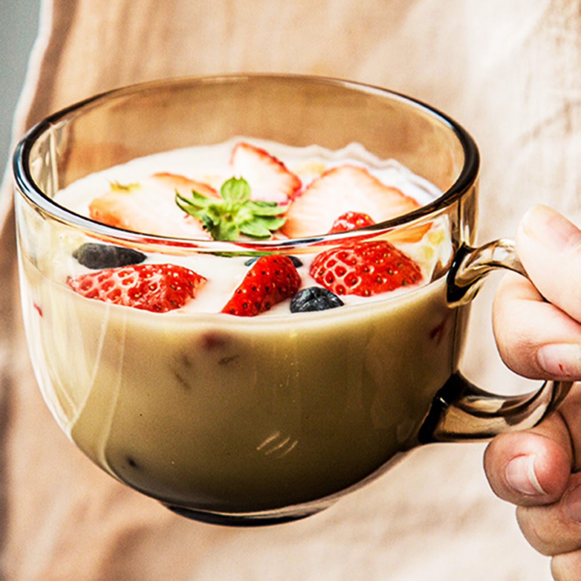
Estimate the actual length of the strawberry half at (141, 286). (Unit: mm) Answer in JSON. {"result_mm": 31}
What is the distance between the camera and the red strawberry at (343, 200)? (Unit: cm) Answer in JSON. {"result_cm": 36.9}
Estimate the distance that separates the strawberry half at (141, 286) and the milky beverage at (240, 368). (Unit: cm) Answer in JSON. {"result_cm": 3.0}
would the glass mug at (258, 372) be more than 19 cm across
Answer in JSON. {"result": false}
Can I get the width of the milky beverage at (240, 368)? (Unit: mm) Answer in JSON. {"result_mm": 101}
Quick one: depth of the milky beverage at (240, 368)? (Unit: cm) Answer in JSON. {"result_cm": 29.3}
